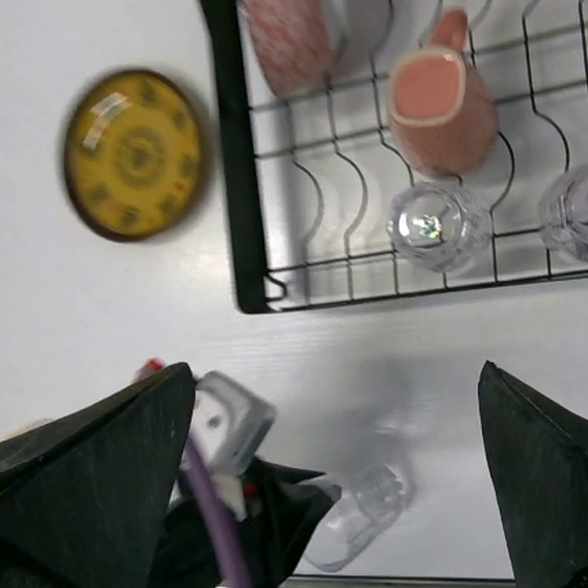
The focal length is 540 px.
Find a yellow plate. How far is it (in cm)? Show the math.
Position in the image: (131, 148)
Endpoints: (132, 70), (132, 240)
Apparent size = 240 - 70 = 170 px
Real size ≈ 14.7 cm
Distance = focal length · real size / apparent size = 540 · 14.7 / 170 = 46.7 cm
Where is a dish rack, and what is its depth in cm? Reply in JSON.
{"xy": [572, 59], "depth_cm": 35.9}
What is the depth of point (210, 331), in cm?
47.5
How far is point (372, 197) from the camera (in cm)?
40.6
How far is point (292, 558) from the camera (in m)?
0.357
